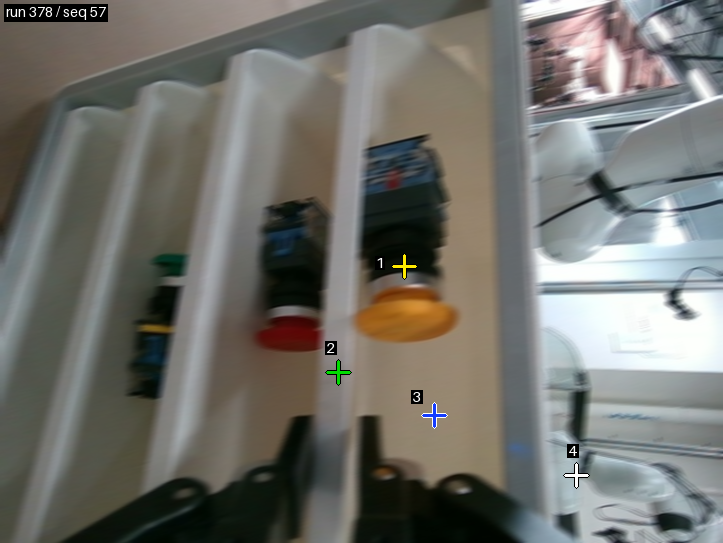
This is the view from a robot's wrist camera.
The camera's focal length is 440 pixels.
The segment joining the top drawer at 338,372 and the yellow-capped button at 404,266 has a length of 0.05 metres.
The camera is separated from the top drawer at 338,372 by 0.16 metres.
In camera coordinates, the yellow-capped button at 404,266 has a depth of 0.17 metres.
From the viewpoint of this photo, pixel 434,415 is 0.23 metres away.
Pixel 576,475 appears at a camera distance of 1.32 metres.
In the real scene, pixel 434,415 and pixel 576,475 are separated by 1.36 metres, point to point.
